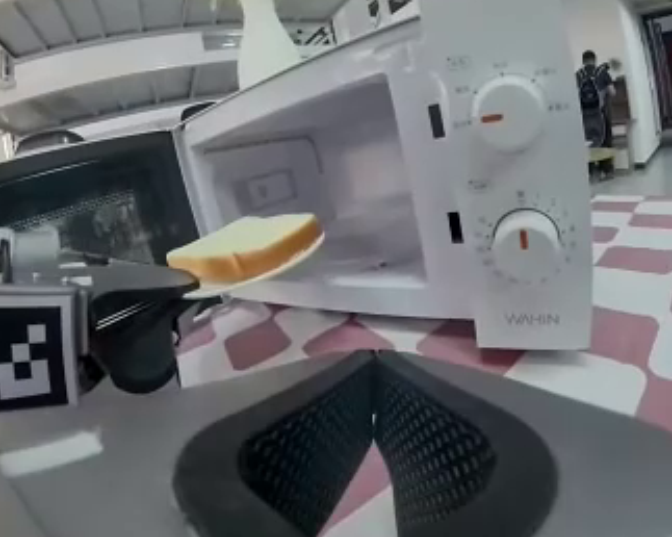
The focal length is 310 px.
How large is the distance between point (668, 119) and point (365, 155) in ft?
20.704

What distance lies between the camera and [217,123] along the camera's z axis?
31.7 centimetres

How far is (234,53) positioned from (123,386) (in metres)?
1.337

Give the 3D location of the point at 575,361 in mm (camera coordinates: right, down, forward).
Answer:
(165, 74, 188)

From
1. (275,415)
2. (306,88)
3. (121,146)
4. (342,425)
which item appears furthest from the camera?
(121,146)

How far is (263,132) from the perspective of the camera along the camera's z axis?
396 millimetres

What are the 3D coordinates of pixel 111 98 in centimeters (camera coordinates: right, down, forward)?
(-102.8, -69.1, 113.5)

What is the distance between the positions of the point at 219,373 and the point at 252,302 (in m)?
0.153

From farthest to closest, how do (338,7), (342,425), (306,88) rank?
(338,7) > (306,88) > (342,425)

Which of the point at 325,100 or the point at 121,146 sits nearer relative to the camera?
the point at 325,100

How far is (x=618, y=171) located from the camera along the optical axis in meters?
3.046

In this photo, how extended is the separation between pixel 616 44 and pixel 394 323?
16.646 ft

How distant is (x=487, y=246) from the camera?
0.182m

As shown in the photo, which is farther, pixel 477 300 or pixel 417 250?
pixel 417 250

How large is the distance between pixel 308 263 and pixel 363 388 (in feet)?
0.936

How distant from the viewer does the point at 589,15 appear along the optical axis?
2.485 meters

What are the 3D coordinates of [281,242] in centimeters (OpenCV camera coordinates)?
(-4.5, -2.1, 26.3)

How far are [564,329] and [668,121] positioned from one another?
21.199ft

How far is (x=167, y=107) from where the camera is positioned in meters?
1.503

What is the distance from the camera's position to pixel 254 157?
46.2 centimetres

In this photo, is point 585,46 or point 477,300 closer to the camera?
point 477,300

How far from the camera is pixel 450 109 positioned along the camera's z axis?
15.8cm

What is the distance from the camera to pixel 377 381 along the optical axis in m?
0.109
